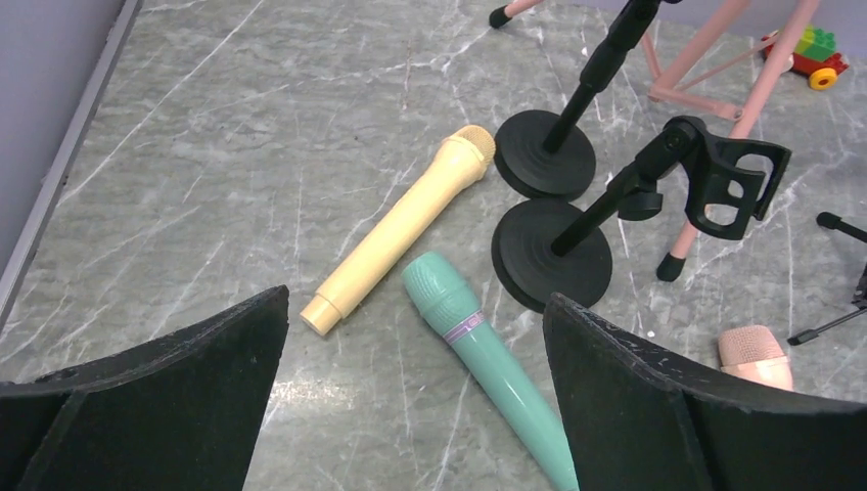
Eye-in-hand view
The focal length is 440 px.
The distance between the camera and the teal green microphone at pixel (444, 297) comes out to three hundred thirty-six millimetres.
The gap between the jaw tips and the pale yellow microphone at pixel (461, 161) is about two hundred sixty-two millimetres.
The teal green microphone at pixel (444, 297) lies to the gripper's right.
